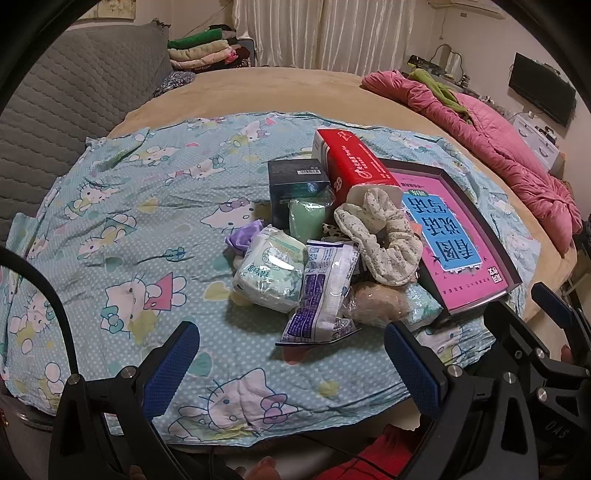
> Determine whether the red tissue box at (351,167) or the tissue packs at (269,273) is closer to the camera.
tissue packs
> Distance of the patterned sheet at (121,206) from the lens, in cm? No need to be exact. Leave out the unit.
29
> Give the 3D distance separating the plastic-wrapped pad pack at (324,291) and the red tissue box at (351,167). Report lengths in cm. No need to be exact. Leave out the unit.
16
